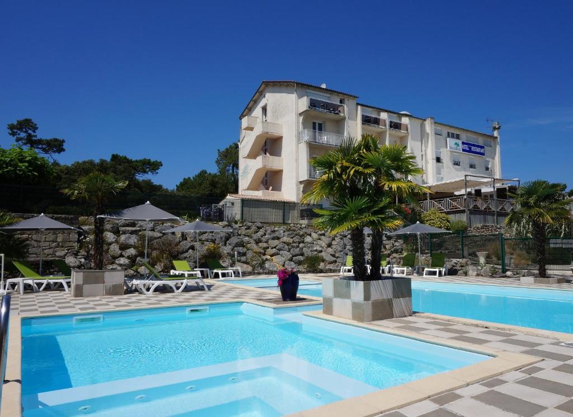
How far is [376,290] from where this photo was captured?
6.69 meters

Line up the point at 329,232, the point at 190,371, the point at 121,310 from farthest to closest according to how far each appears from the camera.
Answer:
the point at 121,310 > the point at 329,232 > the point at 190,371

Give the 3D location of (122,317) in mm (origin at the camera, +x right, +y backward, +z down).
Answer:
(-3432, -8164, 2288)

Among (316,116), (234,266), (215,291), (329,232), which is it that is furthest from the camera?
(316,116)

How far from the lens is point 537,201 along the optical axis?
13461mm

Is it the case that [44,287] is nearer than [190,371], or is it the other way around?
[190,371]

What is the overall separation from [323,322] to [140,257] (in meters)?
12.7

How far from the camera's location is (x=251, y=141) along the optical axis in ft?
101

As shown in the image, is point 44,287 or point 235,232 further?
point 235,232

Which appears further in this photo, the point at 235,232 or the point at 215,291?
the point at 235,232

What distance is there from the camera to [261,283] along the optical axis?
52.2ft

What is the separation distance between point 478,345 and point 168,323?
5.73 meters

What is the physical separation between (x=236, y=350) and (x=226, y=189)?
3344 cm

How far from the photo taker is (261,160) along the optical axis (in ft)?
95.1

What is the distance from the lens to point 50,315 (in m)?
7.58

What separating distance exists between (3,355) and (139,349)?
358 centimetres

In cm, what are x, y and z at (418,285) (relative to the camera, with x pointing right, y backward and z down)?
(486, -1436, 285)

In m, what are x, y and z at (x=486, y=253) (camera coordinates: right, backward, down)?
(9.50, -18.48, 2.15)

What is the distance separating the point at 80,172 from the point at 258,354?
32616mm

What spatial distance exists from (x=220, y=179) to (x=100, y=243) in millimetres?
27611

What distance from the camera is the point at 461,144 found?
3731 centimetres

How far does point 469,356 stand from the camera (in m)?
4.67

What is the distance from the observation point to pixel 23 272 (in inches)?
452
